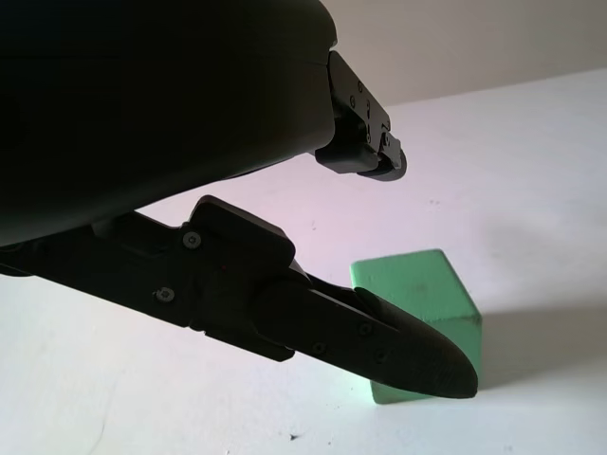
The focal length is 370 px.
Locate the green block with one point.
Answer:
(427, 289)

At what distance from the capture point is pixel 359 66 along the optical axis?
18.89 inches

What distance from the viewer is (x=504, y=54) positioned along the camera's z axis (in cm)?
44.4

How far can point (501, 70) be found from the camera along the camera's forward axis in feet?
1.489

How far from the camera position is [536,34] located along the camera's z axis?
42.8 centimetres

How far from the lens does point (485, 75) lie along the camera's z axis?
1.509 feet
